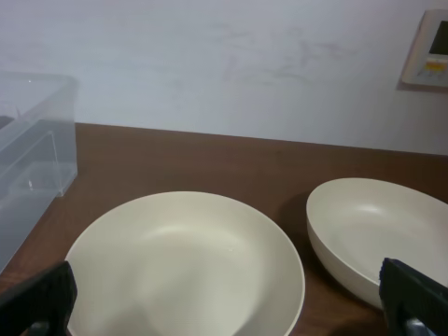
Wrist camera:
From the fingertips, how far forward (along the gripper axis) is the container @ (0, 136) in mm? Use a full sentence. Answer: Along the tool axis, the container @ (0, 136) sits beyond the tool tip by 159 mm.
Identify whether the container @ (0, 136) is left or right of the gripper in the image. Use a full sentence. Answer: In the photo, the container @ (0, 136) is found to the left of the gripper.
